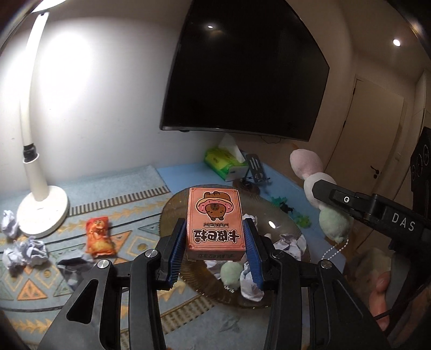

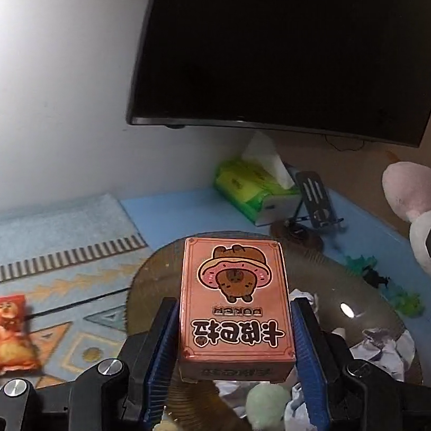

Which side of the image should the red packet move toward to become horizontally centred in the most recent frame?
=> right
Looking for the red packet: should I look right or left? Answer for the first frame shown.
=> left
